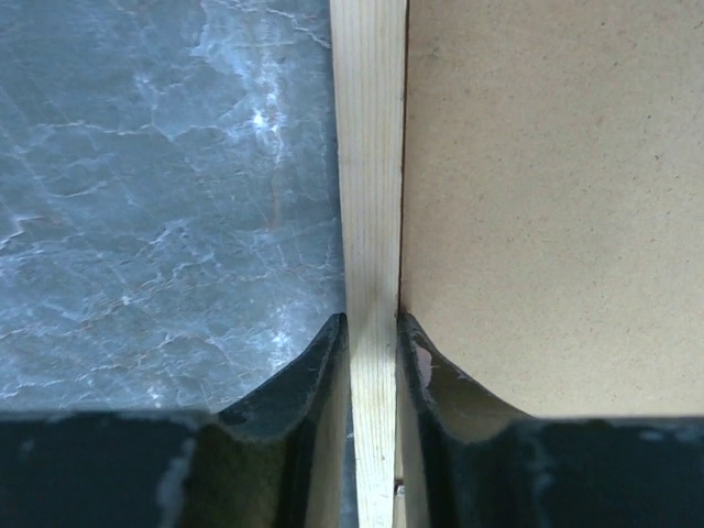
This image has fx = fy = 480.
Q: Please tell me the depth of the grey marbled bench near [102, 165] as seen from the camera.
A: Approx. 5.4in
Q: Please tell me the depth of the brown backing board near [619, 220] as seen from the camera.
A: Approx. 5.4in
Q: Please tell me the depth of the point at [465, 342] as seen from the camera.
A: Approx. 6.4in
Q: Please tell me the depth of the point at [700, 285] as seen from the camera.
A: Approx. 5.8in
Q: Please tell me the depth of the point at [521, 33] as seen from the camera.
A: Approx. 4.3in
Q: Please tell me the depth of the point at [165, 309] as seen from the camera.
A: Approx. 6.6in
